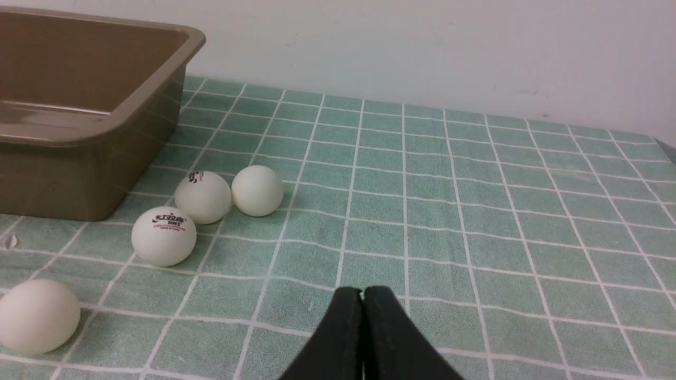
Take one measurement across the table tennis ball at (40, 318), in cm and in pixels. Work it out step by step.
Actual size ≈ 4.1 cm
Opposite edges: (40, 278), (40, 354)
Apparent size = 354 - 278 = 76 px
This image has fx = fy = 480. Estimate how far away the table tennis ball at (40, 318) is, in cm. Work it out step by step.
Depth = focal length × actual size / apparent size = 480 × 4.1 / 76 = 25.9 cm
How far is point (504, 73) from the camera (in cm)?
56.0
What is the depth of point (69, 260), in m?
0.331
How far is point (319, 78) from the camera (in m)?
0.587
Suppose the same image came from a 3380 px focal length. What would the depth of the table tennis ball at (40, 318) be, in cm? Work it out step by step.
Depth = focal length × actual size / apparent size = 3380 × 4.1 / 76 = 182.3 cm
